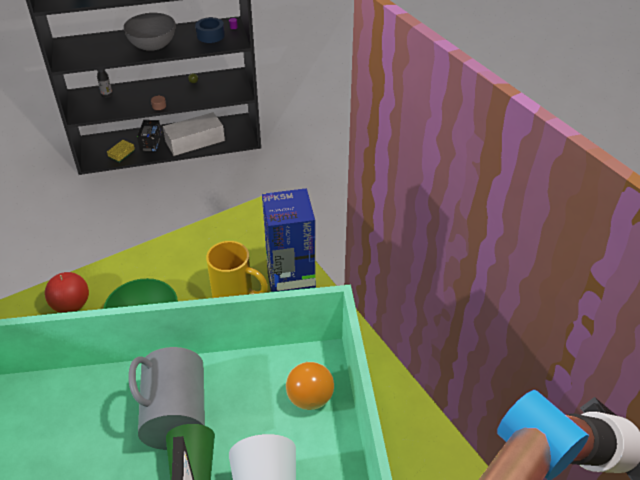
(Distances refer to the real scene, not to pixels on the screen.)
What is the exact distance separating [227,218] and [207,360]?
0.331 metres

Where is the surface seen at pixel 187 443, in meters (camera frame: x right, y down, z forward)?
(-0.178, 0.274, 0.988)

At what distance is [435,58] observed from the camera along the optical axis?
114.2 cm

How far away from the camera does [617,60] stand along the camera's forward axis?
352.2cm

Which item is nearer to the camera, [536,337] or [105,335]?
[105,335]

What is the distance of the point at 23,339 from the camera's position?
1.092 m

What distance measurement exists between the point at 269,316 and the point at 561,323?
1.464 ft

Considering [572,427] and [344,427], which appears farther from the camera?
[344,427]

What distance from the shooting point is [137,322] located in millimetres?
1098

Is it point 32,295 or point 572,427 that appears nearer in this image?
point 572,427

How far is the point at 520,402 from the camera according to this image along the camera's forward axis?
2.241 feet

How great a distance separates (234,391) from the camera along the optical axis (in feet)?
3.681

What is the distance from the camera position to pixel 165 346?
114.8cm

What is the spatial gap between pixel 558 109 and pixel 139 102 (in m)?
1.796

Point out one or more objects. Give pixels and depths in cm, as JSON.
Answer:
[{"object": "box", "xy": [289, 240], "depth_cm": 113.7}]

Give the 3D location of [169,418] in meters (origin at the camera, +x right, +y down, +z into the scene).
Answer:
(-0.204, 0.242, 0.994)

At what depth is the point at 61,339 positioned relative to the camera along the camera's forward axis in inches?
43.43

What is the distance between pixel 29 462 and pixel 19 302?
31.4cm
